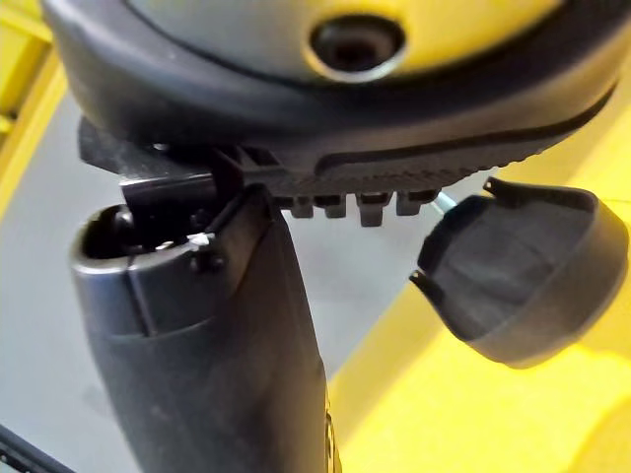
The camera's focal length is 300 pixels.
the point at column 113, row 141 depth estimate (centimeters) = 6.0
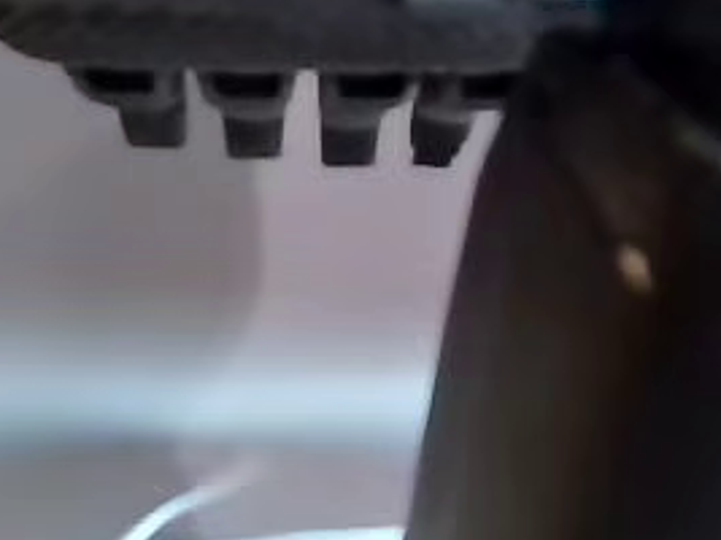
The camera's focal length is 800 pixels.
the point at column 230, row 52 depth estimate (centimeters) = 7.6
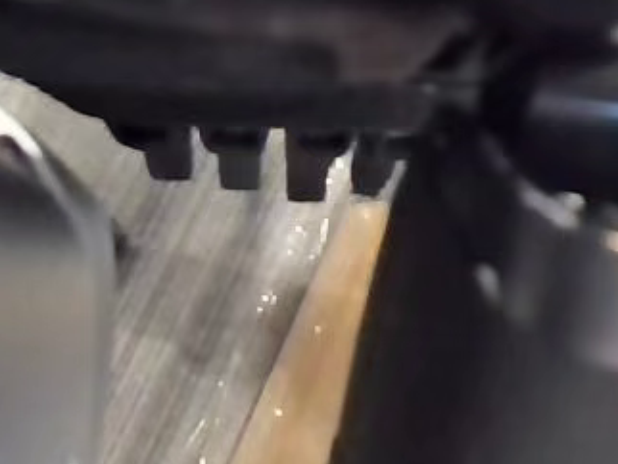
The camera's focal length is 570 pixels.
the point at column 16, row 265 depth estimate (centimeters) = 12.1
